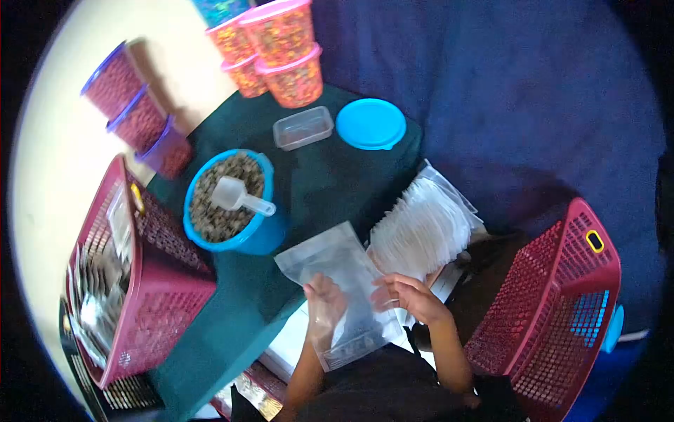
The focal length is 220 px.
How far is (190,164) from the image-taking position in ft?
1.972

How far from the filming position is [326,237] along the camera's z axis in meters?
0.355

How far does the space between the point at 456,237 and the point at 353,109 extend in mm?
484

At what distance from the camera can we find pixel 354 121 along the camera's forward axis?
60.2 cm

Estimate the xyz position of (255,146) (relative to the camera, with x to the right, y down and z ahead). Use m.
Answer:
(-0.286, -0.191, 0.649)

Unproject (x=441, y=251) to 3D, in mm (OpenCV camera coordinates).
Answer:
(270, 128, 535)

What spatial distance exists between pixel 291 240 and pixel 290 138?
1.012 feet

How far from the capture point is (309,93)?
0.641m

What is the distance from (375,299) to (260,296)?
297 mm

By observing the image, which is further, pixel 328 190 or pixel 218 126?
pixel 218 126

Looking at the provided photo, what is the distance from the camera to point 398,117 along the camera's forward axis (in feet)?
1.963

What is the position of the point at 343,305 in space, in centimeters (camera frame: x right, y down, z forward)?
(0.2, 15.6, 30.7)

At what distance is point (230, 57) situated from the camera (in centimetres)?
55.5

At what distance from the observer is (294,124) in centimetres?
63.2

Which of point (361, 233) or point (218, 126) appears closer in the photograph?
point (361, 233)

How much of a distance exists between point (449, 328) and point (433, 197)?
396mm

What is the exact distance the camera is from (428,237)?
560mm

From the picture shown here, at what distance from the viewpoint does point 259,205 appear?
0.338 m

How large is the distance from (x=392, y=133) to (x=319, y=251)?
413 mm

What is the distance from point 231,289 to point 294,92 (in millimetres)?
605
